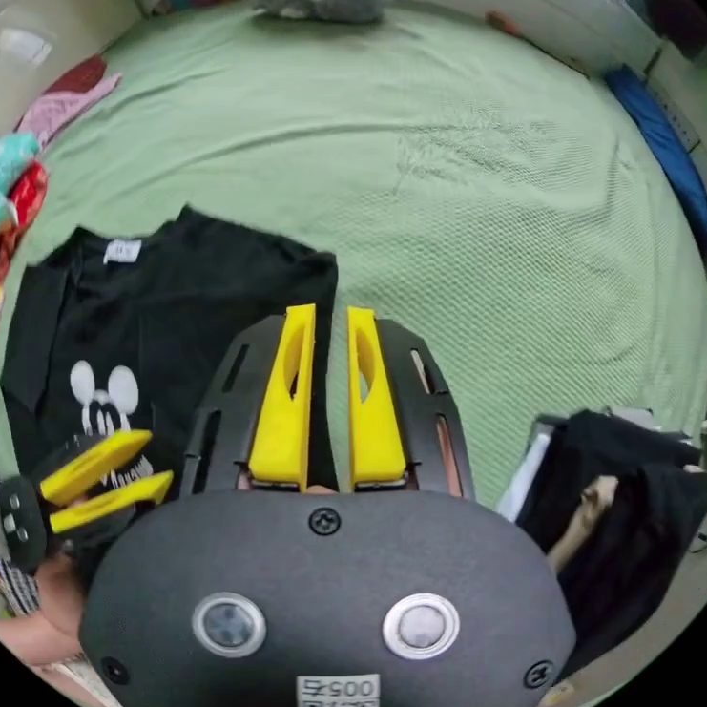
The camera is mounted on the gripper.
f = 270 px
Which has more distance from the camera: the spot at pixel (162, 234) or the spot at pixel (494, 102)? -> The spot at pixel (494, 102).
What's the distance between the spot at pixel (538, 429) and the spot at pixel (229, 214) in cm? -> 38.3 cm.
What's the camera depth reading for the spot at pixel (153, 197) in cm? -> 23.4 cm.
What's the z-distance of the spot at pixel (120, 155) from the camera in cm? -> 24.3 cm.
Let me know the depth of the spot at pixel (538, 429). Use cm. -> 22.0 cm.
What's the 3D distance the spot at pixel (162, 234) to the spot at pixel (494, 102) in cm? -> 55.8 cm.
How far is the spot at pixel (229, 214) from where the picture was taken in cm? -> 23.8 cm.
